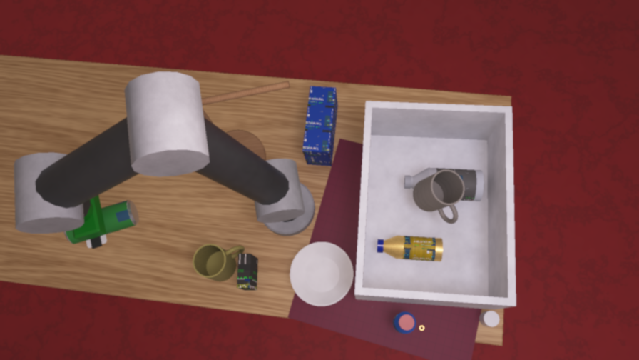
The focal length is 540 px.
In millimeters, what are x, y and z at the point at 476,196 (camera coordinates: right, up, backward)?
(344, -35, -1174)

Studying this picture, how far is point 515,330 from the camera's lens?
1997mm

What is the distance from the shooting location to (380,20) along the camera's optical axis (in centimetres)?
238.8

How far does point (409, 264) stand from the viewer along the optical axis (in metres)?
1.200

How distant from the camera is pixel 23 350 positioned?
2120 millimetres

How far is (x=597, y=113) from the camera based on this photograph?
2.196 meters

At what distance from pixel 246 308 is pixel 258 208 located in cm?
27.7

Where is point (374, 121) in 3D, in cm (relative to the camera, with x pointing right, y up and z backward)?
(12.4, 13.0, -120.5)

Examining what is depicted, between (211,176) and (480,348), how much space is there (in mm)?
1534

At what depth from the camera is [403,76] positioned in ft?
7.567

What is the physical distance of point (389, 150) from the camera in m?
1.275

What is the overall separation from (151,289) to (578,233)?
1621 millimetres

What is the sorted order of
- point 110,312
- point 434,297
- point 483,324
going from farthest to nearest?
1. point 110,312
2. point 483,324
3. point 434,297

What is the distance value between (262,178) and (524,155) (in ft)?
5.096

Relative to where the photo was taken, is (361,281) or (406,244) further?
(406,244)

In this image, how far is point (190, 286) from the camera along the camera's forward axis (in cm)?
122.9

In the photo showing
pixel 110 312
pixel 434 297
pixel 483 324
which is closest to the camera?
pixel 434 297

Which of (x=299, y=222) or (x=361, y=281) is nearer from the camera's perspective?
(x=361, y=281)

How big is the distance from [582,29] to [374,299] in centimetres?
177.5

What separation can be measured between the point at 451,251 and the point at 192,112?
2.409ft

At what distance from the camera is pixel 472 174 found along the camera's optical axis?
117.6 cm

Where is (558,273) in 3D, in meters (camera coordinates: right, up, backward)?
(0.905, -0.356, -2.039)
